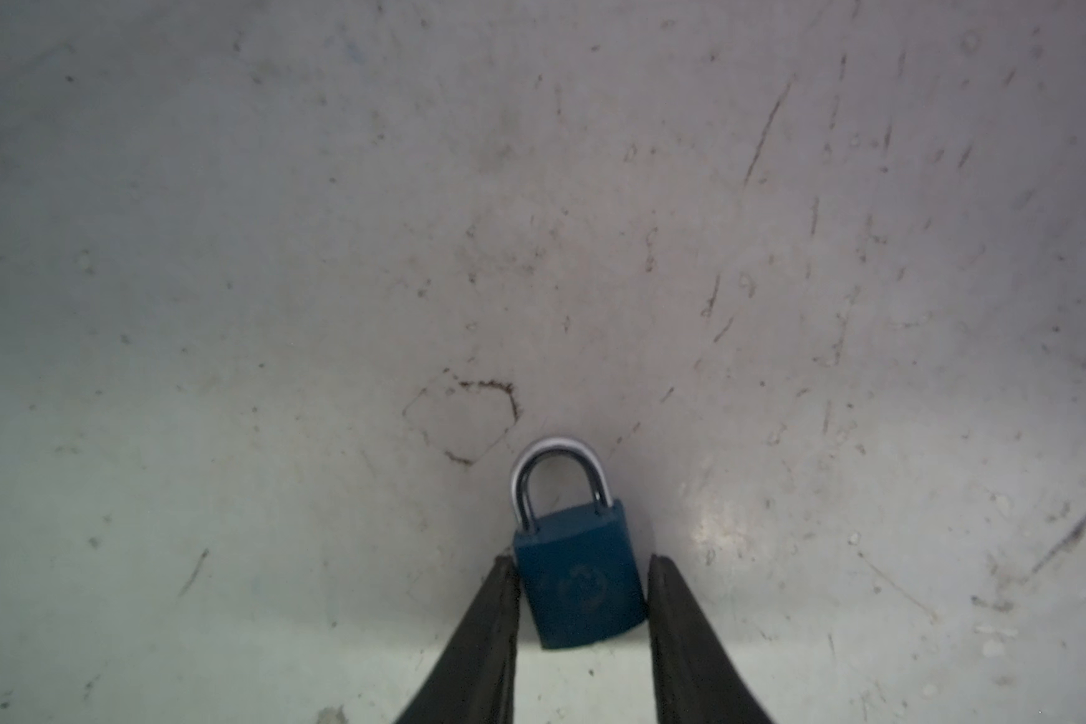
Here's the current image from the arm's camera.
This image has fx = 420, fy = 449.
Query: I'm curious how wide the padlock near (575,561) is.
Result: 24 mm.
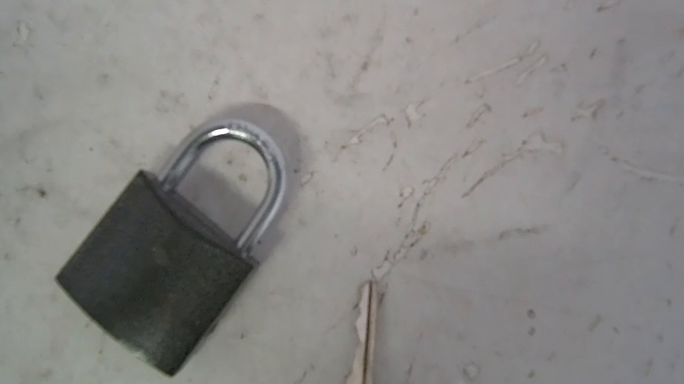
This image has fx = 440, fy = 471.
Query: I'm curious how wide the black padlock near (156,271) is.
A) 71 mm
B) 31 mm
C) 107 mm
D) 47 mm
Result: B)
